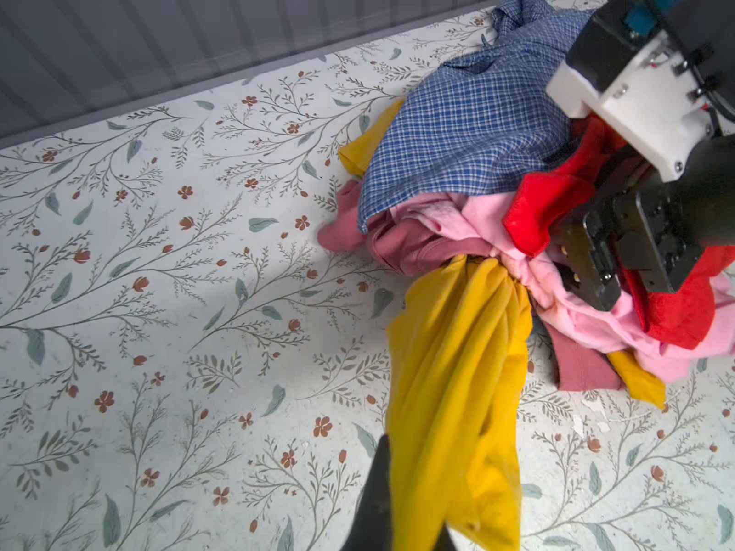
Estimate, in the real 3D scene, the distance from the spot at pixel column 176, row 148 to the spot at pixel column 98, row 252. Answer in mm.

141 mm.

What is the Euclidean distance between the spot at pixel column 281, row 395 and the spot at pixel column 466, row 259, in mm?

207 mm.

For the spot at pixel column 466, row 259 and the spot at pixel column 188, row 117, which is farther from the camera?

The spot at pixel column 188, row 117.

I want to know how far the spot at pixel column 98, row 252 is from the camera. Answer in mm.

357 mm.

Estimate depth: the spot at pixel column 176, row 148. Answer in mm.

403 mm.

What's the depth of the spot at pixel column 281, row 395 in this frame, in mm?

295 mm.

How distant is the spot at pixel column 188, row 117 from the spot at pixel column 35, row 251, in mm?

212 mm.

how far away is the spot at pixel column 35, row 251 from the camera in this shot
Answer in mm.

359 mm.

